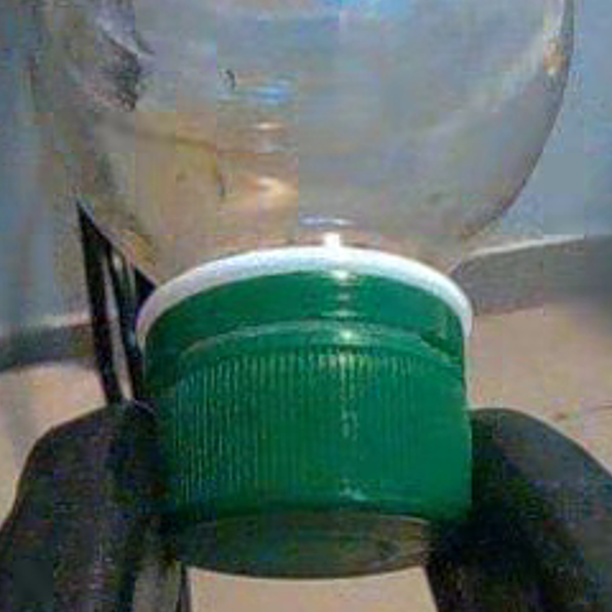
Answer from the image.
Measured across, the green cap comes to 0.03 m.
